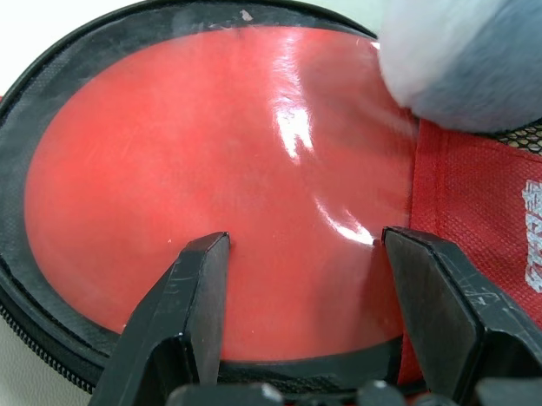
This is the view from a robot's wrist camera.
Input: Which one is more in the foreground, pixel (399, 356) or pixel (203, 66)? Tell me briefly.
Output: From the camera's viewpoint, the closer of pixel (399, 356) and pixel (203, 66) is pixel (399, 356).
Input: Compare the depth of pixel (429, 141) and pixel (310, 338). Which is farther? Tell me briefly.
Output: Of pixel (429, 141) and pixel (310, 338), the one with the larger depth is pixel (429, 141).
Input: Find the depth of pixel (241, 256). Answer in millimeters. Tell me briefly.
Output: From the viewpoint of this photo, pixel (241, 256) is 108 mm away.
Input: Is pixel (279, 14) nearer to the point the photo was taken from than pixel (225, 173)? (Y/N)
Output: N.
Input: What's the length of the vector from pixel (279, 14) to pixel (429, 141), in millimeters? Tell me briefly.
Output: From pixel (279, 14) to pixel (429, 141) it is 102 mm.
